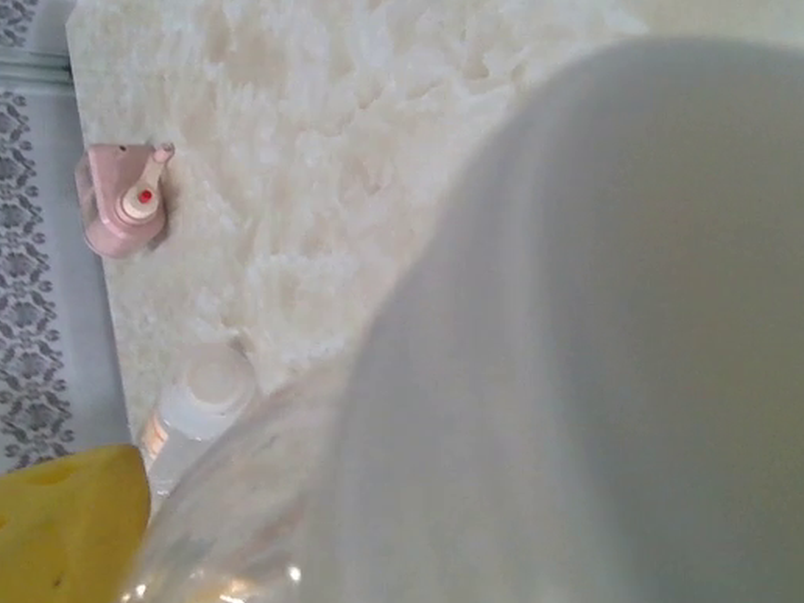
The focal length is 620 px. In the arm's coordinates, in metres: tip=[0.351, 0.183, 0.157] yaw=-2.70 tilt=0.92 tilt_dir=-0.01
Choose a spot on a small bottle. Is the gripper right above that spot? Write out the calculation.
Small bottle: at (212, 391)
Going straight down, the gripper lands at: (754, 328)
Error right in the image: about -0.317 m
Error up in the image: about -0.096 m
Image right, in the arm's axes = (cos(yaw), sin(yaw)) = (cos(-2.70), sin(-2.70)) = (-0.904, -0.427)
Image up, in the arm's axes = (-sin(yaw), cos(yaw)) = (0.427, -0.904)
Move = error right * image right + error up * image up = -0.317 * (-0.904, -0.427) + (-0.096) * (0.427, -0.904) = (0.246, 0.222) m
Goal = tip + move = (0.351, 0.183) + (0.246, 0.222) = (0.597, 0.405) m
Length of the move = sqrt(0.246^2 + 0.222^2) = 0.331 m
Lined up (within 0.02 m)? 0.331 >= 0.02, so no
